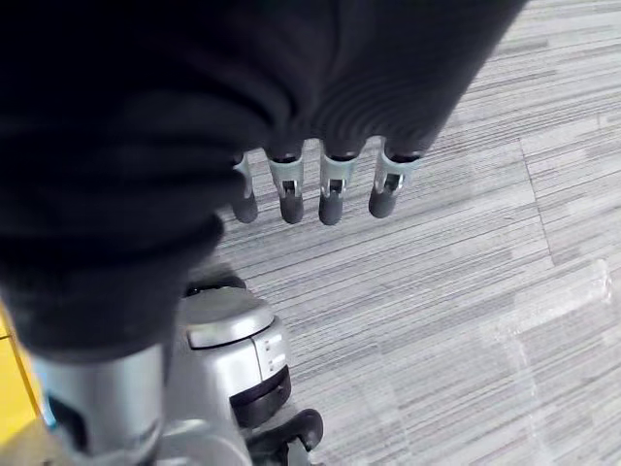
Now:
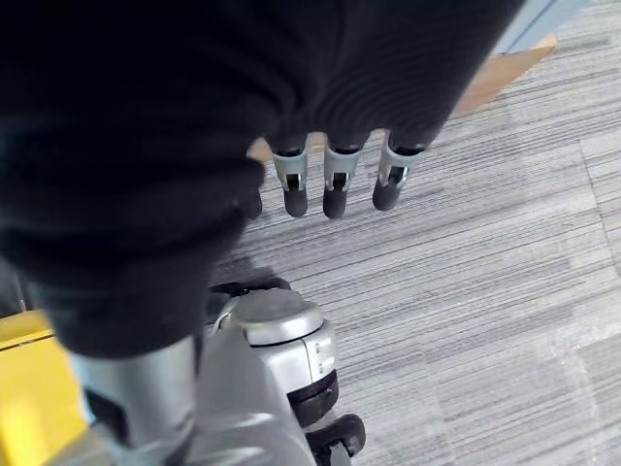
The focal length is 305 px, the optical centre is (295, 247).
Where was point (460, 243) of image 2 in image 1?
[412, 237]
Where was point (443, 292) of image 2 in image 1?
[397, 285]
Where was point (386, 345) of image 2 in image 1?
[344, 338]
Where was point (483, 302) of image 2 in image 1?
[434, 293]
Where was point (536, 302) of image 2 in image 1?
[480, 291]
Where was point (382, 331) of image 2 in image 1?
[340, 325]
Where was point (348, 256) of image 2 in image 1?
[306, 252]
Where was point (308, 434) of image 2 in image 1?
[264, 433]
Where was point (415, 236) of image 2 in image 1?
[370, 231]
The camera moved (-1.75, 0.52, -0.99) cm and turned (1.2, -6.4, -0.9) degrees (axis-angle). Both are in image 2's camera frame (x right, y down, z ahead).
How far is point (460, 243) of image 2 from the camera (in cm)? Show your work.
Same point in image 1: (412, 237)
Lens distortion: small
With the camera's turn undone = (412, 237) rotated by (-1.2, 6.4, 0.9) degrees = (453, 245)
Shift in x = 453 - 460 = -7 px, too small to triangulate
Depth ≈ 61.9 cm
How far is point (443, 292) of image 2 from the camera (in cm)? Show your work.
Same point in image 1: (397, 285)
Lens distortion: small
With the camera's turn undone = (397, 285) rotated by (-1.2, 6.4, 0.9) degrees = (436, 295)
Shift in x = 436 - 443 = -7 px, too small to triangulate
Depth ≈ 61.3 cm
